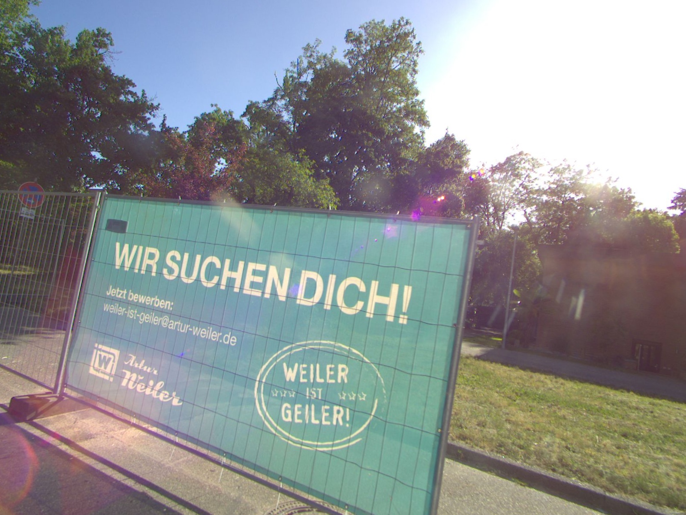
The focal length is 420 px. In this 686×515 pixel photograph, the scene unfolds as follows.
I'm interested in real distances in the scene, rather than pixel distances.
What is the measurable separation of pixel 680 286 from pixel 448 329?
21097 millimetres

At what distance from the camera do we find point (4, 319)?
784 centimetres

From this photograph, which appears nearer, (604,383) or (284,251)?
(284,251)

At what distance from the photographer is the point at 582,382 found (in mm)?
11218

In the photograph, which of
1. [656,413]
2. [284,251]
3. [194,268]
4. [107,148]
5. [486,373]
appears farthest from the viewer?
[107,148]

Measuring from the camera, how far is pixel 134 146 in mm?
20547

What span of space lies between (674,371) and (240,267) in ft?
64.7

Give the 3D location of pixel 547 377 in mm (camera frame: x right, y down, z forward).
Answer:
(5331, 3015, 11172)

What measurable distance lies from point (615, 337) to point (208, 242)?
19.0 meters

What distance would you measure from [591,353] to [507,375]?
39.4 ft

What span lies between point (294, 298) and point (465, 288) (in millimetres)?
1153

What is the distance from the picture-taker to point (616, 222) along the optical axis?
4192cm

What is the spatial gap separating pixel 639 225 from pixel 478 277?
3976cm

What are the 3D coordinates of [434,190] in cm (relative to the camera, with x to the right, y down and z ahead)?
(503, -356, 2374)

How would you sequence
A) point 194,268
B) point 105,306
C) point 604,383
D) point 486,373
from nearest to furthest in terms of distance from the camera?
point 194,268 < point 105,306 < point 486,373 < point 604,383

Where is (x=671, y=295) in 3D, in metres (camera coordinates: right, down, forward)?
(14.03, 1.57, 18.55)

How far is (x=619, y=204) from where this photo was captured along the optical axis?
42714 millimetres

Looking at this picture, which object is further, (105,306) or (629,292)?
(629,292)

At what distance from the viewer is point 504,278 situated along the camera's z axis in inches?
1211

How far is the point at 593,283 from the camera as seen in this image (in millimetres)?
19932

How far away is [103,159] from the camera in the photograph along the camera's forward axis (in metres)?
22.6

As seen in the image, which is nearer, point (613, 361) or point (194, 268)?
point (194, 268)

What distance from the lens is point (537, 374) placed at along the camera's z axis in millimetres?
11122
